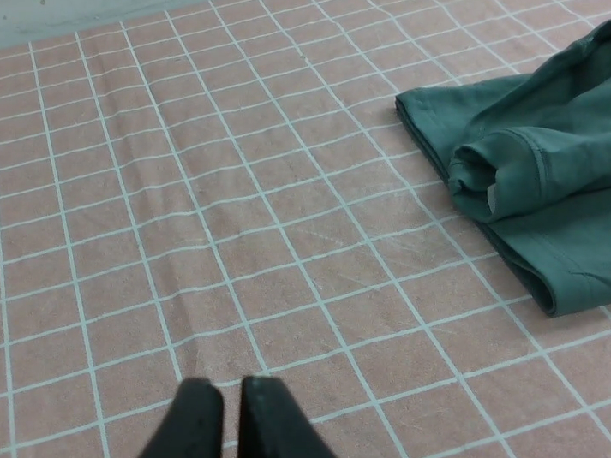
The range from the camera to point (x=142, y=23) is 30.7 in.
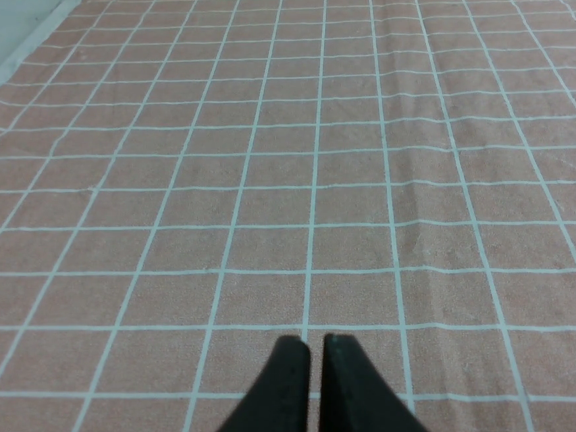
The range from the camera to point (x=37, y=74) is 21.4 in.
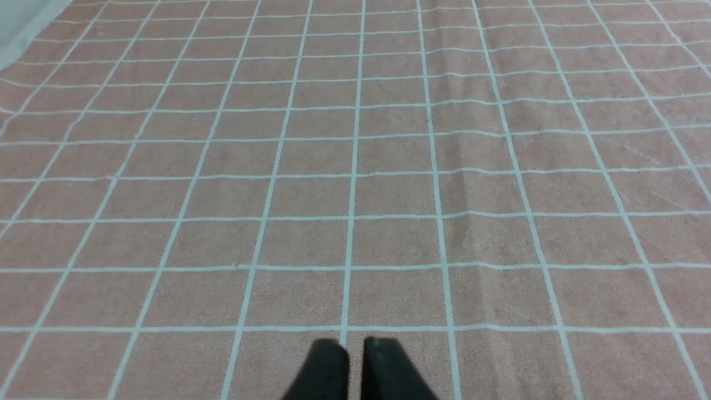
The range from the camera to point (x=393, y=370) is 3.9 in.
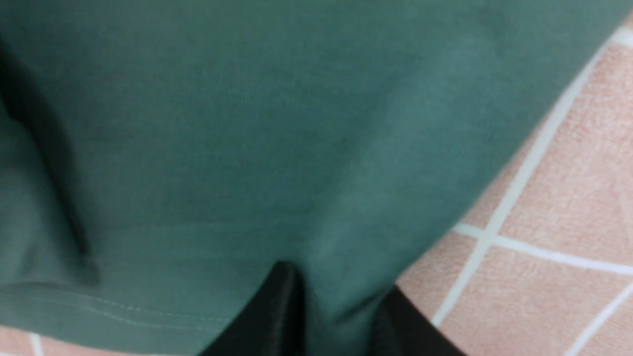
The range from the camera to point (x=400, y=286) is 4.2 in.
